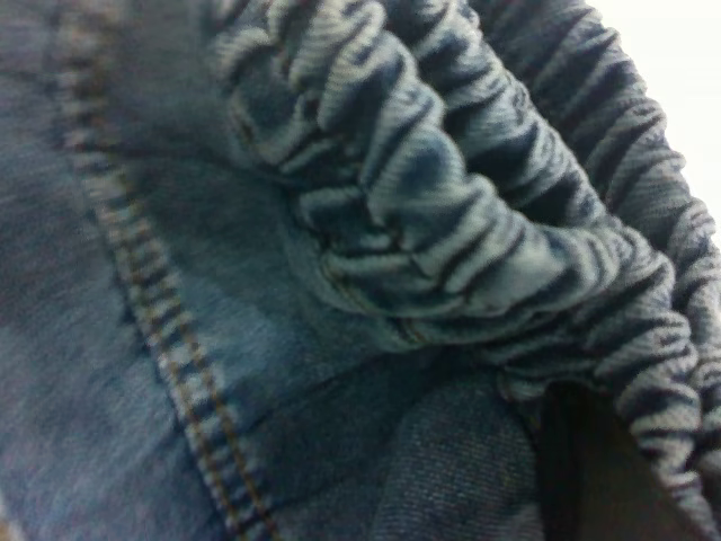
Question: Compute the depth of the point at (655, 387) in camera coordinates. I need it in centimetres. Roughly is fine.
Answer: The camera is 10 cm from the point at (655, 387).

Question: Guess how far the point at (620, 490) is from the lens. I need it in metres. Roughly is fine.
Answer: About 0.09 m.

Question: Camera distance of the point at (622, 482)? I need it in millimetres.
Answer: It's about 93 mm away.

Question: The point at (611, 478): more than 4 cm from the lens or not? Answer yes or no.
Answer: yes

